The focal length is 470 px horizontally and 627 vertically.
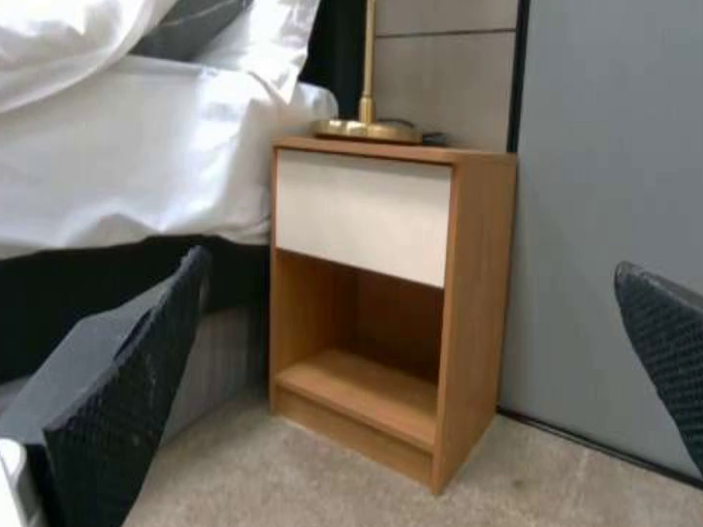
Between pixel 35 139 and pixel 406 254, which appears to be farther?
pixel 406 254

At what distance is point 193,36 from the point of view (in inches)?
34.42

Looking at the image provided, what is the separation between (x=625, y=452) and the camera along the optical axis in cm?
87.9

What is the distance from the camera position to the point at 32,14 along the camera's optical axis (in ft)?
1.867

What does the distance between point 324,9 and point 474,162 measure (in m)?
0.529

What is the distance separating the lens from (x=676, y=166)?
78.6cm

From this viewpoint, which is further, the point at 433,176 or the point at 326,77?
the point at 326,77

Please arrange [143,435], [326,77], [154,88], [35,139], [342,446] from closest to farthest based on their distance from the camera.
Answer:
1. [143,435]
2. [35,139]
3. [154,88]
4. [342,446]
5. [326,77]

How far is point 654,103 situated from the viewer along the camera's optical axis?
31.30 inches

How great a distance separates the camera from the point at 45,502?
7.3 cm

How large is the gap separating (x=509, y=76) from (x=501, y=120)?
64mm

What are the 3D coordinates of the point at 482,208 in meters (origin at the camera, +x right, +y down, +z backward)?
(0.221, -0.068, -0.790)

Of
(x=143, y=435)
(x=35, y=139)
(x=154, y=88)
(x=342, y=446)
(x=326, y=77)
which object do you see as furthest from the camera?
(x=326, y=77)

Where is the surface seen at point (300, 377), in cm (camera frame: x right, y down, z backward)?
(-10.5, 17.8, -97.5)

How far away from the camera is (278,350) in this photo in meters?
0.976

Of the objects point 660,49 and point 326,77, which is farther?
point 326,77

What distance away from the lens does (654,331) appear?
99 mm

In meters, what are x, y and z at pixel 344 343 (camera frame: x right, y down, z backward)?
(-0.016, 0.145, -1.123)

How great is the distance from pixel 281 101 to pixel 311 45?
0.782 feet

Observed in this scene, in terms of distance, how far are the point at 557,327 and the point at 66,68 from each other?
880 mm

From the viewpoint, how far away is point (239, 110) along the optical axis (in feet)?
2.718

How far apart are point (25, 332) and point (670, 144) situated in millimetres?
1017

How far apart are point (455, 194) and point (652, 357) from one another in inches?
23.87
